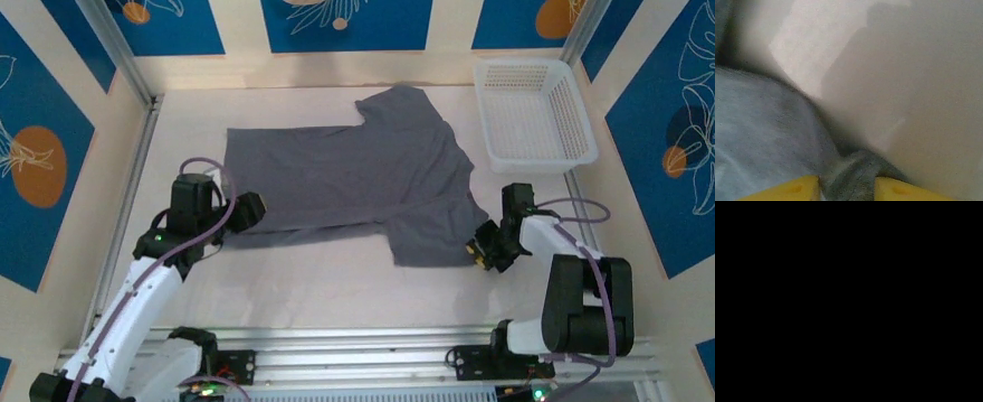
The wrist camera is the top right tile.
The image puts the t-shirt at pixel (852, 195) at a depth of 9 cm.
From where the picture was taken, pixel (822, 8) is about 7 cm away.
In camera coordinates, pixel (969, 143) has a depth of 7 cm.
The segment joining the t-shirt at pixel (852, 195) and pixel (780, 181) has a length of 3 cm.
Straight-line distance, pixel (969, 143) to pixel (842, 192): 4 cm.
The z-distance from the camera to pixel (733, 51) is 8 cm.
